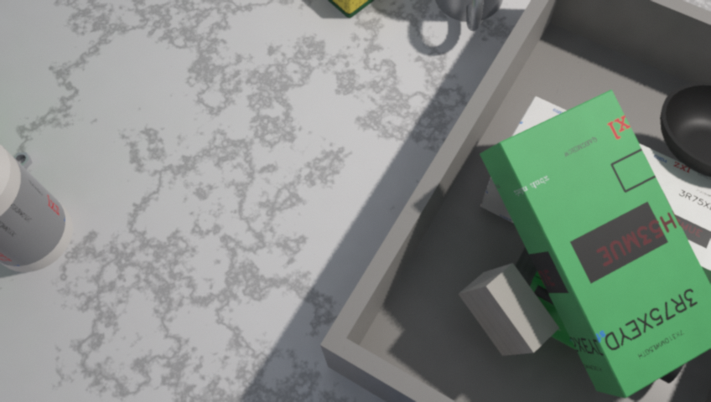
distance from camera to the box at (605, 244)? 44.9cm.
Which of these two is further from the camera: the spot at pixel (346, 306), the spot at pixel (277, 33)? The spot at pixel (277, 33).
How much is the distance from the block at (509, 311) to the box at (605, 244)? 7.4cm.
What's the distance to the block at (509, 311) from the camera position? 46.5cm.
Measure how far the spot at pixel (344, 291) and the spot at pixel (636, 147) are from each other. 23.8cm.
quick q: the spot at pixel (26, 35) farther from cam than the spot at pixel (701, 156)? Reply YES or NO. YES.
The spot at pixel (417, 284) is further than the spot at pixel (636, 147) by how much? 9.3cm.
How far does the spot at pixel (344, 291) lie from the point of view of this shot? 55.7cm.
